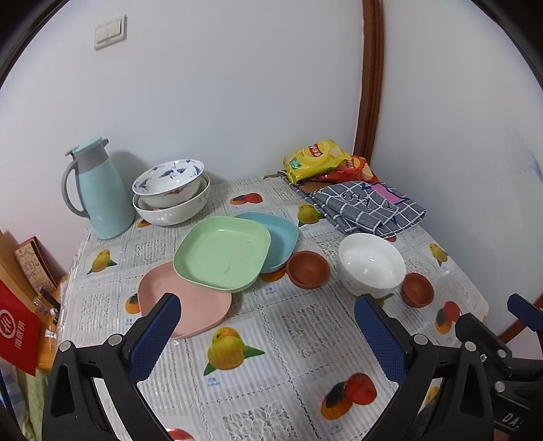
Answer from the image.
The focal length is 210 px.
Relative to the camera, is the point at column 239, row 104 nearer than the point at column 431, row 274? (Y/N)
=> N
Tell which is farther away: the point at column 320, row 326 or the point at column 287, row 278.
=> the point at column 287, row 278
I need to know which is nearer the camera, the point at column 130, row 312 or the teal jug located at column 95, row 193.
=> the point at column 130, row 312
